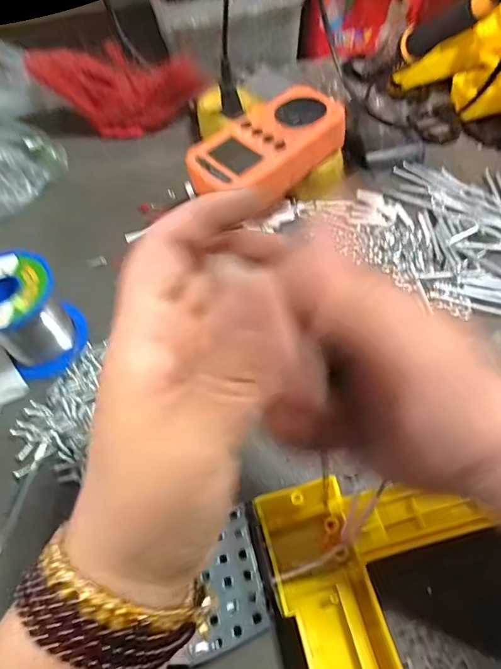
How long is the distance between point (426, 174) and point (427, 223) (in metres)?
0.065

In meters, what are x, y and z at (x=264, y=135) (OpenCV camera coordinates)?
(0.011, -0.157, 0.370)

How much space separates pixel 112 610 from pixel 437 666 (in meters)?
0.190

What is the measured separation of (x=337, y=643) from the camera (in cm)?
24.2

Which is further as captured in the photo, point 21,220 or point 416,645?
point 21,220

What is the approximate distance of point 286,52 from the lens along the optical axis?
0.542 metres

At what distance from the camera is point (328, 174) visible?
39.8cm

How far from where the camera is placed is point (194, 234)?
0.540 ft

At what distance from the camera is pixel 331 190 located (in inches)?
15.83

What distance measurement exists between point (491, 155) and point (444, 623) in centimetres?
40.9

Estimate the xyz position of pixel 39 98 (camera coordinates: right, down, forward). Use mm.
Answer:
(-242, -271, 539)

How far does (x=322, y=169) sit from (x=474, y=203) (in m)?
0.138

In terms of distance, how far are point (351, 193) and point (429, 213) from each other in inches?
2.73

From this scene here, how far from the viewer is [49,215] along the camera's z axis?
0.428m

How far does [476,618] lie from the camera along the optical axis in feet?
0.807

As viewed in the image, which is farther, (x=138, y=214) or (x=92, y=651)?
(x=138, y=214)

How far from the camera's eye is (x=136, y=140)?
49.6 cm

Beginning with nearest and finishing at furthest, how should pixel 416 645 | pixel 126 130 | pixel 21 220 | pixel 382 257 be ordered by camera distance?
1. pixel 416 645
2. pixel 382 257
3. pixel 21 220
4. pixel 126 130

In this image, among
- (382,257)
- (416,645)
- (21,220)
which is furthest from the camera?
(21,220)

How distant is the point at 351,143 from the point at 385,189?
7.1cm

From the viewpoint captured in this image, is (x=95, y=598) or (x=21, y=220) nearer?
(x=95, y=598)

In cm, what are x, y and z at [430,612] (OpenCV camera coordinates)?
(9.6, 14.9, 25.1)

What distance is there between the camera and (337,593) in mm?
248
